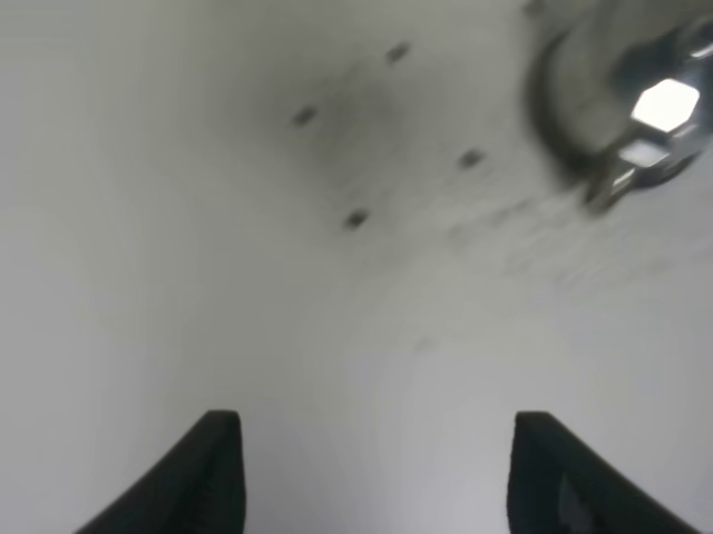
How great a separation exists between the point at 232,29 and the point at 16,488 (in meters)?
0.272

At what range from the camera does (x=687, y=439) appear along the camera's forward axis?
1.157ft

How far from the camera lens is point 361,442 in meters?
0.358

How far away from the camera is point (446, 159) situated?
36.2 centimetres

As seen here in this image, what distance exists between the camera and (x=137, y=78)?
1.211 feet

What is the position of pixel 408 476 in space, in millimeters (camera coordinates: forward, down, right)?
(357, 108, 24)

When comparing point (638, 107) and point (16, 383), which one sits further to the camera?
point (16, 383)

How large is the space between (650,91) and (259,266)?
20.5 cm

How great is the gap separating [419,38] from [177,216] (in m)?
0.162

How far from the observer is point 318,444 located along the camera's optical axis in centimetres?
35.9

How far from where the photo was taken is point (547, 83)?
35.2 cm

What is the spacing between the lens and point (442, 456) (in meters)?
0.357

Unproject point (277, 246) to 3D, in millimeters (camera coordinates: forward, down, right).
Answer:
(363, -14, -46)

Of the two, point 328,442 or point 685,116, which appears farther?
point 328,442

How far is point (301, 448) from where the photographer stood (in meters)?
0.359

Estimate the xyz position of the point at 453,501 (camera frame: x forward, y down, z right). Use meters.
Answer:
(0.356, 0.120, 0.048)

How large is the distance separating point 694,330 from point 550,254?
8.3 centimetres

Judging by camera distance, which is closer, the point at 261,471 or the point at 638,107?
the point at 638,107

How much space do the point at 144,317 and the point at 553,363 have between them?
219 mm

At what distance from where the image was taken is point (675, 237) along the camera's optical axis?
35.7 cm

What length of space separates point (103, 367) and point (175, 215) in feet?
0.296
